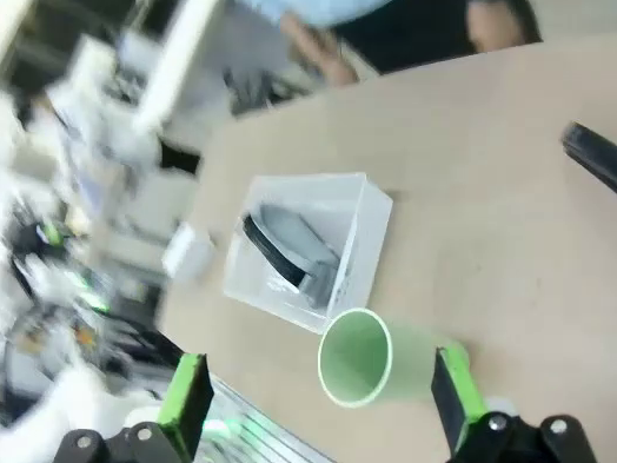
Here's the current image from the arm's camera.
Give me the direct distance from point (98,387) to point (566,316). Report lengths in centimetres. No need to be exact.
About 88 cm, straight-line.

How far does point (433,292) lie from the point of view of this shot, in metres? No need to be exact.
That's 0.50 m.

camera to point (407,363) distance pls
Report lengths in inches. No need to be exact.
About 14 in from the camera.

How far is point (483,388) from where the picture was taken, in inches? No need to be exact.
The depth is 16 in.

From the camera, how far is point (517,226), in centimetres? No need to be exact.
44 cm or so.

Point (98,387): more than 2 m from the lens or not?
No.

